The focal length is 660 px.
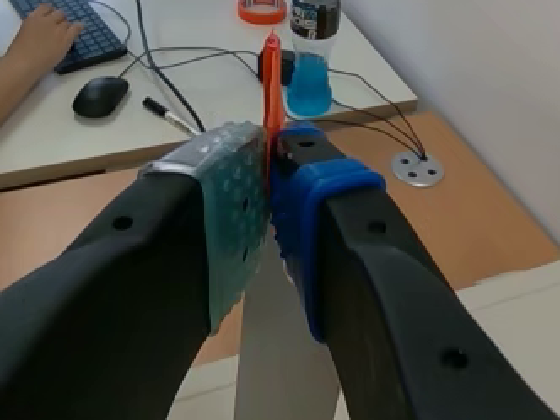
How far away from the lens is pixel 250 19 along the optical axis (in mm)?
1201

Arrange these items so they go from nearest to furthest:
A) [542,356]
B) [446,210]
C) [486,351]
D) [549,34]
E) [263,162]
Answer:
[486,351] < [263,162] < [542,356] < [549,34] < [446,210]

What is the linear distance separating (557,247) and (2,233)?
0.690 m

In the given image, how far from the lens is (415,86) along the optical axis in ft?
3.574

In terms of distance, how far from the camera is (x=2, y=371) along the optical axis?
6.6 cm

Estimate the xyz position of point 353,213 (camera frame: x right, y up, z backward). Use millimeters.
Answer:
(11, 0, -97)

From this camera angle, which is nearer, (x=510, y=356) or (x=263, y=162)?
(x=263, y=162)

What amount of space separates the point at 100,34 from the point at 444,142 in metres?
0.603

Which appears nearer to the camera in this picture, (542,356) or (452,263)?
(542,356)

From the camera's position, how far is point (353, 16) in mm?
1241

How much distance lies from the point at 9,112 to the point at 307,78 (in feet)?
1.408

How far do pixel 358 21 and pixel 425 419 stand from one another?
123.8cm

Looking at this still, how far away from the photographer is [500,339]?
18.36 inches

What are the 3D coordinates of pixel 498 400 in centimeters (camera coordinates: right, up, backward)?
(2.0, -1.8, -6.3)

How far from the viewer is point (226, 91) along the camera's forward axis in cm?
103.8

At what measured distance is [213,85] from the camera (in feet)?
3.439

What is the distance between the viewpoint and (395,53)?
1124mm

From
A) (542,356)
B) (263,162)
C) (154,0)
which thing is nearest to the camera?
(263,162)

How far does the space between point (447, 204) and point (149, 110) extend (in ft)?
1.502

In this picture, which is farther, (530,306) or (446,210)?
(446,210)

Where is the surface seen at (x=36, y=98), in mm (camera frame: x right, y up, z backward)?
(-365, 169, -1008)

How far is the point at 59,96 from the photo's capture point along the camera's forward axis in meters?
1.009

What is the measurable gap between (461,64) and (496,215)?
233 millimetres
